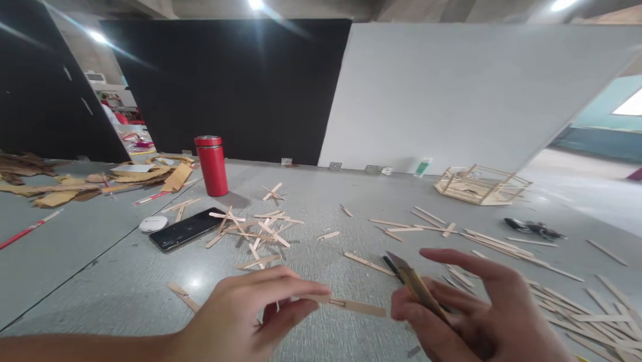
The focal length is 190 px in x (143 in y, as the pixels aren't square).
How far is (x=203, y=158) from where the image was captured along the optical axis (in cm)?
44.8

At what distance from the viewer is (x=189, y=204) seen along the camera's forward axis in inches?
17.88

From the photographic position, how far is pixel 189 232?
35.1cm

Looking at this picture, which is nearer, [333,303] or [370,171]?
[333,303]

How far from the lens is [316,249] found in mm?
394

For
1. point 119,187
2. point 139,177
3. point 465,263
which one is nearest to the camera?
point 465,263

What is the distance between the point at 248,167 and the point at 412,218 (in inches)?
24.38

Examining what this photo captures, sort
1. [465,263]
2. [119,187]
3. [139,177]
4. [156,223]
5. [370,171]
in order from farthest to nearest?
[370,171], [139,177], [119,187], [156,223], [465,263]

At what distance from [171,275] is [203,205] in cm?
25.2

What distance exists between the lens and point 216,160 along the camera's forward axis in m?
0.46

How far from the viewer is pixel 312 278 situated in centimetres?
32.5

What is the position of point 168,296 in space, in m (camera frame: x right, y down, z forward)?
(-0.227, 0.231, 0.231)

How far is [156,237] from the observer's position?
1.066ft

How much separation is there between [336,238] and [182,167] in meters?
0.60

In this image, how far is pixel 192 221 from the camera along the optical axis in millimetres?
387

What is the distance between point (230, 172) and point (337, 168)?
46.7cm

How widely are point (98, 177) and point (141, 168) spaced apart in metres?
0.13

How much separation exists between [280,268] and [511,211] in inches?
31.96

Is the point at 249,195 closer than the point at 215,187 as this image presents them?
No

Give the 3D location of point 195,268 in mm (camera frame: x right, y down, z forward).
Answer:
(-218, 203, 284)

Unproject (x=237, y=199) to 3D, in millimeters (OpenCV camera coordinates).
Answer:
(-245, 71, 526)

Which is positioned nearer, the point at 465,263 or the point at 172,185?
the point at 465,263

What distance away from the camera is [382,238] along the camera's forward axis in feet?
1.54
